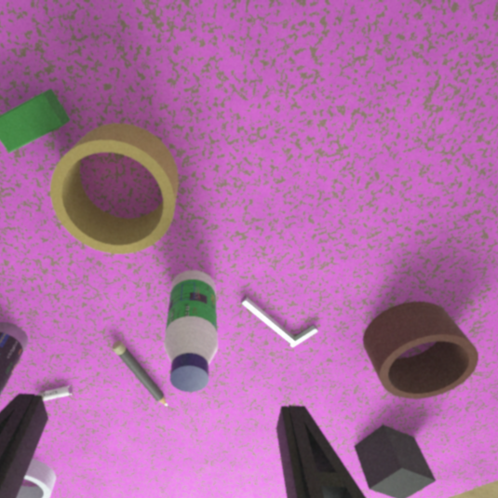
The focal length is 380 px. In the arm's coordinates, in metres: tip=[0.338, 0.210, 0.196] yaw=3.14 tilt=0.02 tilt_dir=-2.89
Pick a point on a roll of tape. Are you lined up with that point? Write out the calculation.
Roll of tape: at (100, 222)
Where the gripper would land: (188, 164)
Gap right in the image: about -0.075 m
Gap up in the image: about -0.046 m
Image right, in the arm's axes = (cos(yaw), sin(yaw)) = (cos(3.14), sin(3.14)) = (-1.000, 0.002)
Image up, in the arm's axes = (-sin(yaw), cos(yaw)) = (-0.002, -1.000)
Move = gap right * image right + gap up * image up = -0.075 * (-1.000, 0.002) + (-0.046) * (-0.002, -1.000) = (0.075, 0.046) m
Target = tip + move = (0.338, 0.210) + (0.075, 0.046) = (0.413, 0.256) m
Distance to move = sqrt(0.075^2 + 0.046^2) = 0.088 m
Lined up (within 0.02 m)? 0.088 >= 0.02, so no
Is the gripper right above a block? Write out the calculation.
Block: at (29, 121)
Where the gripper would land: (188, 164)
Gap right in the image: about -0.118 m
Gap up in the image: about 0.037 m
Image right, in the arm's axes = (cos(yaw), sin(yaw)) = (cos(3.14), sin(3.14)) = (-1.000, 0.002)
Image up, in the arm's axes = (-sin(yaw), cos(yaw)) = (-0.002, -1.000)
Move = gap right * image right + gap up * image up = -0.118 * (-1.000, 0.002) + 0.037 * (-0.002, -1.000) = (0.118, -0.037) m
Target = tip + move = (0.338, 0.210) + (0.118, -0.037) = (0.456, 0.173) m
Distance to move = sqrt(0.118^2 + (-0.037)^2) = 0.124 m
Lined up (within 0.02 m)? 0.124 >= 0.02, so no
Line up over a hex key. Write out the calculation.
Hex key: at (276, 326)
Where the gripper would land: (188, 164)
Gap right in the image: about 0.095 m
Gap up in the image: about -0.171 m
Image right, in the arm's axes = (cos(yaw), sin(yaw)) = (cos(3.14), sin(3.14)) = (-1.000, 0.002)
Image up, in the arm's axes = (-sin(yaw), cos(yaw)) = (-0.002, -1.000)
Move = gap right * image right + gap up * image up = 0.095 * (-1.000, 0.002) + (-0.171) * (-0.002, -1.000) = (-0.095, 0.171) m
Target = tip + move = (0.338, 0.210) + (-0.095, 0.171) = (0.243, 0.381) m
Distance to move = sqrt((-0.095)^2 + 0.171^2) = 0.196 m
Already lined up (within 0.02 m)? 0.196 >= 0.02, so no
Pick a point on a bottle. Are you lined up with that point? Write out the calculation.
Bottle: at (191, 329)
Where the gripper would land: (188, 164)
Gap right in the image: about 0.006 m
Gap up in the image: about -0.109 m
Image right, in the arm's axes = (cos(yaw), sin(yaw)) = (cos(3.14), sin(3.14)) = (-1.000, 0.002)
Image up, in the arm's axes = (-sin(yaw), cos(yaw)) = (-0.002, -1.000)
Move = gap right * image right + gap up * image up = 0.006 * (-1.000, 0.002) + (-0.109) * (-0.002, -1.000) = (-0.006, 0.109) m
Target = tip + move = (0.338, 0.210) + (-0.006, 0.109) = (0.332, 0.319) m
Distance to move = sqrt((-0.006)^2 + 0.109^2) = 0.109 m
Lined up (within 0.02 m)? 0.109 >= 0.02, so no
